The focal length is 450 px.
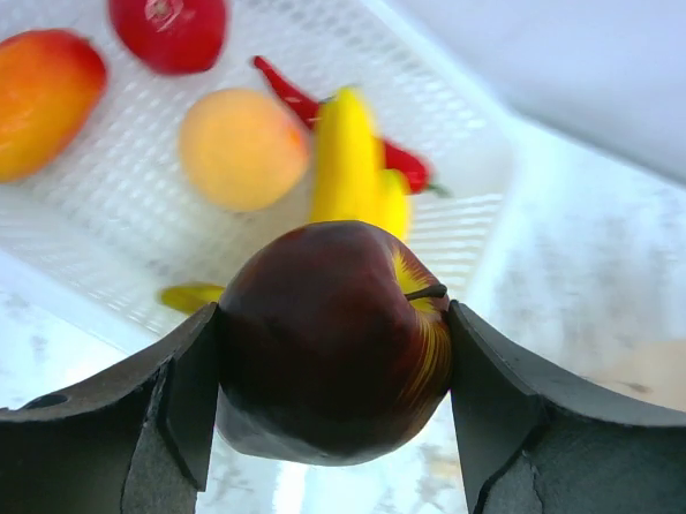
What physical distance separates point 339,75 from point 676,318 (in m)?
0.48

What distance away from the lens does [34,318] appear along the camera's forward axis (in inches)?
11.13

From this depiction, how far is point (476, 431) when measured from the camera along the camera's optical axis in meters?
0.10

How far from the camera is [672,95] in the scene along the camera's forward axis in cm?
43.7

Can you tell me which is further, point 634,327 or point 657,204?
point 657,204

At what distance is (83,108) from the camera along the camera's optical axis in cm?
27.7

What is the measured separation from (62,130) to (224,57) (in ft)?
0.46

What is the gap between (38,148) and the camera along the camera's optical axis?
10.12 inches

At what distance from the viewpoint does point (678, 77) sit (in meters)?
0.41

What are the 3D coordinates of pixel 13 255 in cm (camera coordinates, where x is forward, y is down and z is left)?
(28.4, -0.1, 20.9)

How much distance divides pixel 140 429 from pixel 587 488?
70 millimetres

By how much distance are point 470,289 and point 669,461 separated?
14.92 inches

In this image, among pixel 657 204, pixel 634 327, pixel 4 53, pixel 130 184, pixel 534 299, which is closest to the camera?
pixel 4 53

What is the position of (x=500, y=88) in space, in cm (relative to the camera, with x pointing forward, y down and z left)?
(46.4, -17.4, -16.3)

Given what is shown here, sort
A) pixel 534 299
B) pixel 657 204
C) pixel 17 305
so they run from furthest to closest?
pixel 657 204
pixel 534 299
pixel 17 305

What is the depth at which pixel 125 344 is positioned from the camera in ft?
0.98

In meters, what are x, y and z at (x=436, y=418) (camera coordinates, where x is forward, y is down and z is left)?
(0.380, 0.137, -0.079)

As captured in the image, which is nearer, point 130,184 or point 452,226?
point 130,184

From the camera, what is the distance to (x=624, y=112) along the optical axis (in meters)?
0.47

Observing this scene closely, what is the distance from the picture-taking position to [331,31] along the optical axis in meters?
0.40

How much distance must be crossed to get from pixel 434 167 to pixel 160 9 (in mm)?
256

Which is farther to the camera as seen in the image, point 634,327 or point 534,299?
point 634,327

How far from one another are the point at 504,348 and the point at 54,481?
0.283 ft
